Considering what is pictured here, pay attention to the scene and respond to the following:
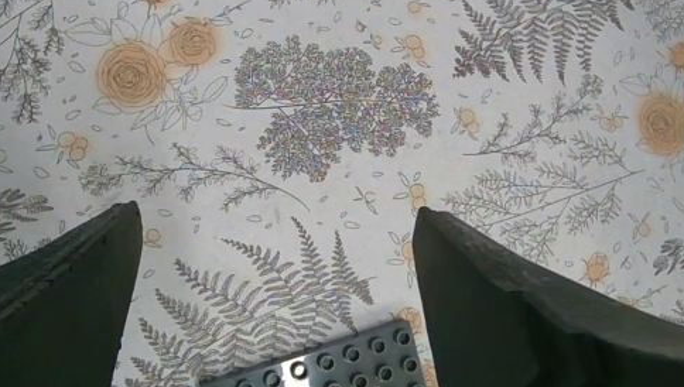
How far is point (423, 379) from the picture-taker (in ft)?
1.224

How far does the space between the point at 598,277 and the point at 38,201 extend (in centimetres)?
35.6

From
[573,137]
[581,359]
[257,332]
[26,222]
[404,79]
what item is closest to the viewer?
[581,359]

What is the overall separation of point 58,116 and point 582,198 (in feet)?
1.110

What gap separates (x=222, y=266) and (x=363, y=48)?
161mm

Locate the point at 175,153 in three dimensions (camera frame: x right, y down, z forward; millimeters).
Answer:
(-96, -23, 344)

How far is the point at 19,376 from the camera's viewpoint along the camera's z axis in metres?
0.082

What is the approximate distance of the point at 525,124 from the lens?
0.416m

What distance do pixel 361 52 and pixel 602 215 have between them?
199 mm

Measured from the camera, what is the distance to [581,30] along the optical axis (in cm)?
43.5

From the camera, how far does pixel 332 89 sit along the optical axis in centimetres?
37.6

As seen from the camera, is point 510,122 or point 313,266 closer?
point 313,266

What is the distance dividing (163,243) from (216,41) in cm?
12.3

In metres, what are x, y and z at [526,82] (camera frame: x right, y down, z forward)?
(0.123, -0.076, 0.419)

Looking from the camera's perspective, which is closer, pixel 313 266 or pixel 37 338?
pixel 37 338

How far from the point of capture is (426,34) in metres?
0.398

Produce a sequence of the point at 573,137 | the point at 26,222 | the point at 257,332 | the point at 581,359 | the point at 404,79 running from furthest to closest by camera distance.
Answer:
the point at 573,137 → the point at 404,79 → the point at 257,332 → the point at 26,222 → the point at 581,359

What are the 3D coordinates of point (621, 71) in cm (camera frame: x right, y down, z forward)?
(19.6, -8.7, 44.3)

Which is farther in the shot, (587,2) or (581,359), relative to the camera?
(587,2)

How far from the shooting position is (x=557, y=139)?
42.4 centimetres

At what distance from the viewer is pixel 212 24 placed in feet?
1.162

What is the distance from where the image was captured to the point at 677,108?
1.496 feet

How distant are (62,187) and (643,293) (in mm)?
381
